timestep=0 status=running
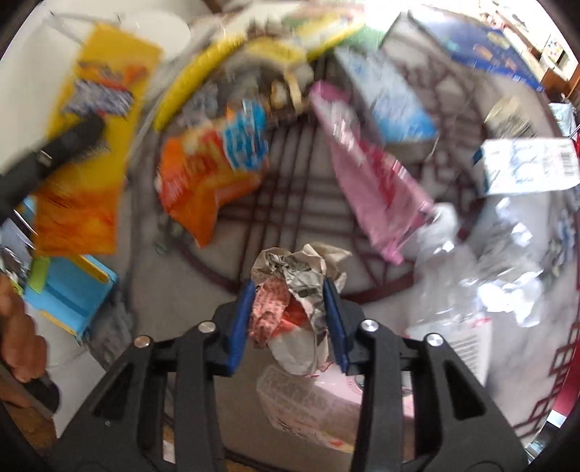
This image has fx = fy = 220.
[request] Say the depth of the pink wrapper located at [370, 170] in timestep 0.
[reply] 15.4 cm
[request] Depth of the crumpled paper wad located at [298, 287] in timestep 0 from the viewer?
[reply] 11.1 cm
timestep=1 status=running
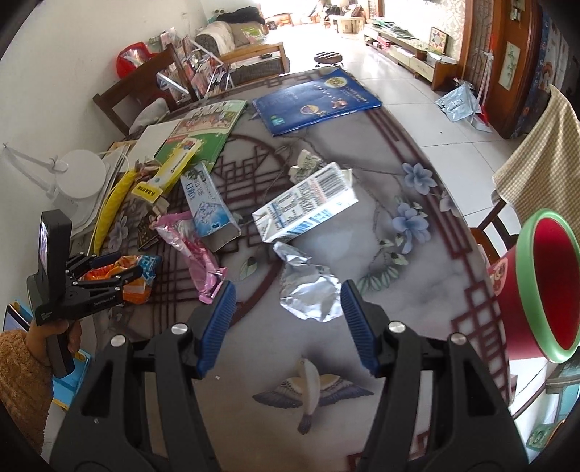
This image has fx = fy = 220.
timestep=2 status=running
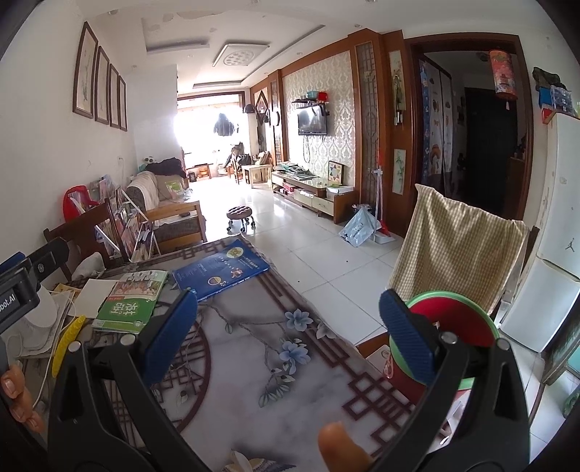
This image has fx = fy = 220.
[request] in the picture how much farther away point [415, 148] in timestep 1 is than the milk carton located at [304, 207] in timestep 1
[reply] 10.4 cm
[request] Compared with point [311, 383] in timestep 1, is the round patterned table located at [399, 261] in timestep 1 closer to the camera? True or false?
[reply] false
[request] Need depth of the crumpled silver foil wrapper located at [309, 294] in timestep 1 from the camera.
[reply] 20.3 cm
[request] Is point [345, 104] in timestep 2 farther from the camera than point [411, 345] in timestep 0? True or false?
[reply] true
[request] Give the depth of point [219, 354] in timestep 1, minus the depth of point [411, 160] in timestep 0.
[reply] 5.7 cm
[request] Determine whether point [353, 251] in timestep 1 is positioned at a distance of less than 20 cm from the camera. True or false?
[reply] false
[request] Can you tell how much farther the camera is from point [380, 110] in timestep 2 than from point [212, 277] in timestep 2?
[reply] 140.3 cm
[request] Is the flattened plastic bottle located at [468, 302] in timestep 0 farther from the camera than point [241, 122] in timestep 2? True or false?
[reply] false
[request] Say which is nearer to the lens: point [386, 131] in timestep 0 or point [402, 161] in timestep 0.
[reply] point [386, 131] in timestep 0
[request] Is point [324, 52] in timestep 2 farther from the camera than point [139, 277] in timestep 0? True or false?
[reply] true
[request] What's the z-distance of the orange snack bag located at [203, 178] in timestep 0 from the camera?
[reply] 16.5 cm
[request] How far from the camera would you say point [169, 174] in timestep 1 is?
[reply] 33.8 cm
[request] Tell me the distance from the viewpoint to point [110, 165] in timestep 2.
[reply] 160.3 cm
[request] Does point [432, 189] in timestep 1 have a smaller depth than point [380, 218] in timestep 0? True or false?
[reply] false
